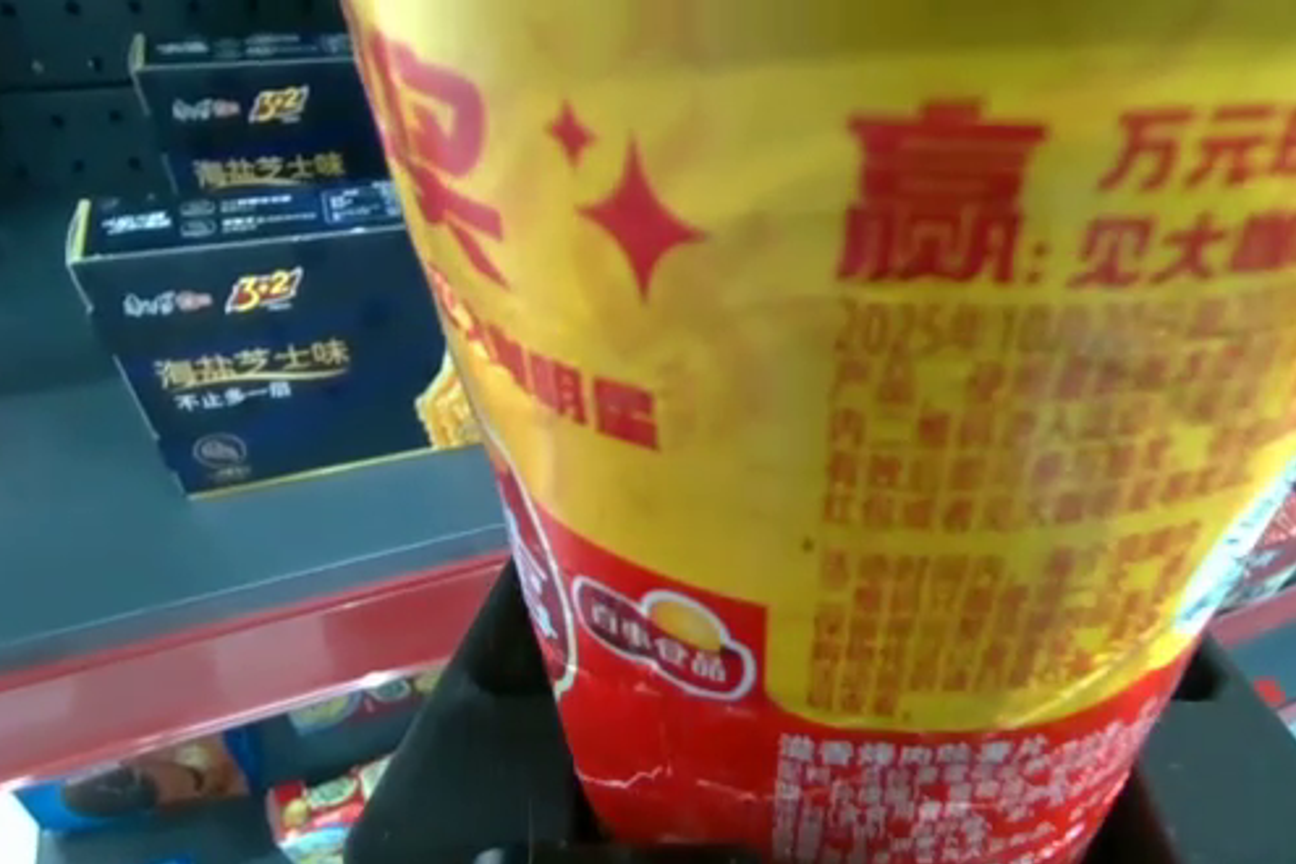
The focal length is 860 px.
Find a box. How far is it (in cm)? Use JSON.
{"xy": [255, 289], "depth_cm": 27.2}
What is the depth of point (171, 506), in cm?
31.5
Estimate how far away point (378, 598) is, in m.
0.305
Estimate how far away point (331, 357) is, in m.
0.298
